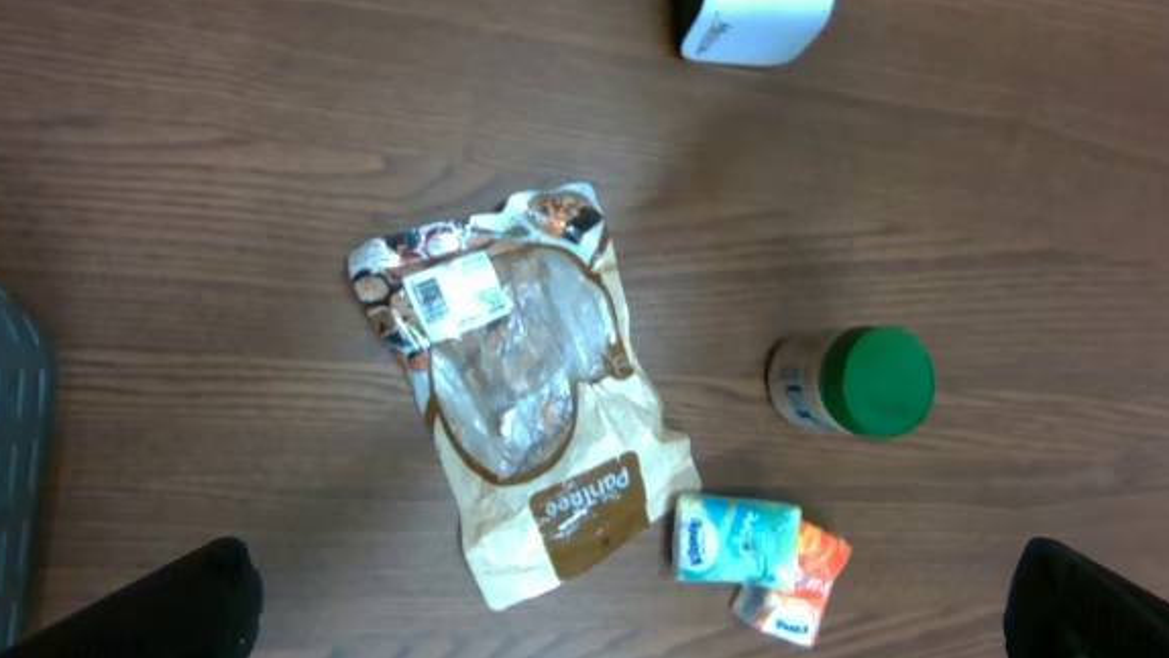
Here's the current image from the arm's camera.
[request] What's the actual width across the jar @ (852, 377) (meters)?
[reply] around 0.060 m
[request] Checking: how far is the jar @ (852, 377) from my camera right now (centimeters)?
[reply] around 37.7 cm
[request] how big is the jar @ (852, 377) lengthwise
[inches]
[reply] around 3.9 in
